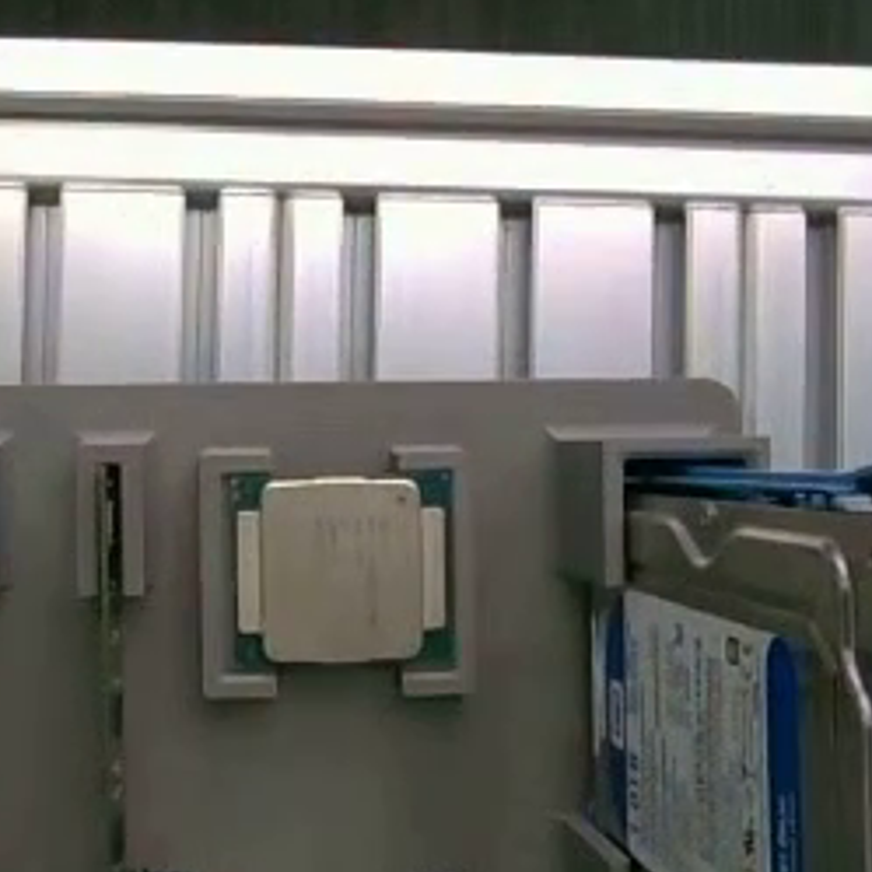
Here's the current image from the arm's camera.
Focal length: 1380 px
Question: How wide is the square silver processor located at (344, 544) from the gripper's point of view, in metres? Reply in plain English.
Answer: A grasp on the square silver processor located at (344, 544) requires a jaw opening of about 0.039 m.

